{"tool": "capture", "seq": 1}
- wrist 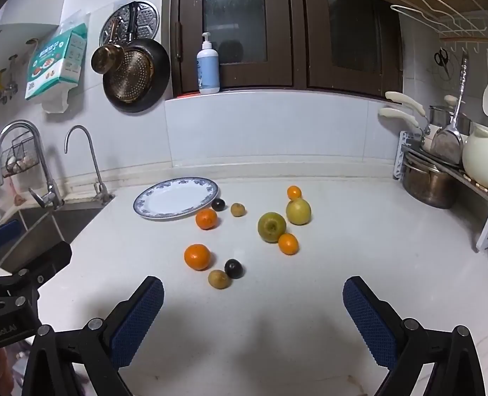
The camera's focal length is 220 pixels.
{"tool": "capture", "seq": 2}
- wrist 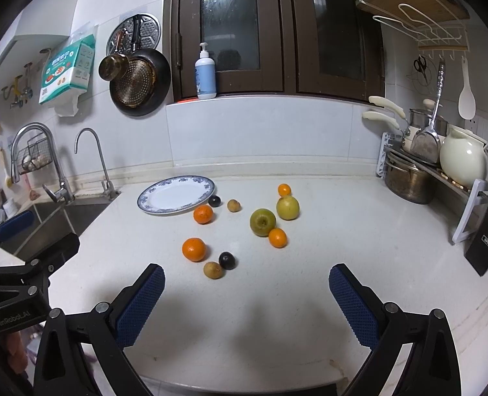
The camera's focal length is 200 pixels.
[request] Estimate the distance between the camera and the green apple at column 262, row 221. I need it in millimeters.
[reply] I'd estimate 353 mm.
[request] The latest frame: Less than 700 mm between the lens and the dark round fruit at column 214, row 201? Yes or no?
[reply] yes
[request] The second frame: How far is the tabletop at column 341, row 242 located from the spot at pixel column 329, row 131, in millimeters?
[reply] Around 388 mm, point to point.
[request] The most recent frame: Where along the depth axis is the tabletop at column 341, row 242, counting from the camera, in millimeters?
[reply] About 339 mm from the camera.
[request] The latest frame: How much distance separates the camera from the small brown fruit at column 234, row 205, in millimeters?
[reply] That's 440 mm.
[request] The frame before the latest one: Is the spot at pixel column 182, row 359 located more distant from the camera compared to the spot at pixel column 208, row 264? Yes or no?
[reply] no
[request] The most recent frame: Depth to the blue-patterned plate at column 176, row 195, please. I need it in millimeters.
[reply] Estimated at 534 mm.
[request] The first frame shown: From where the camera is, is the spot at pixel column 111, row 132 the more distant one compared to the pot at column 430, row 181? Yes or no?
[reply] yes
